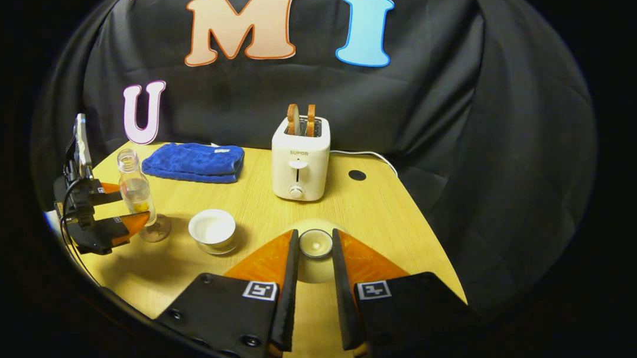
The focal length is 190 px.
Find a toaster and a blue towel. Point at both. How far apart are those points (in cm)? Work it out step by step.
Toaster: at (299, 150), depth ≈ 36.5 cm
Blue towel: at (188, 162), depth ≈ 47.0 cm
Offset in the image plane ≈ 34.8 cm
Depth offset = 47.0 - 36.5 = 10.5 cm
Total distance = √(offset in the image plane² + depth offset²) = √(34.8² + 10.5²) = 36.3 cm
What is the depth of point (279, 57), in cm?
49.9
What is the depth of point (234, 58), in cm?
48.7
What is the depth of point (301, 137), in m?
0.394
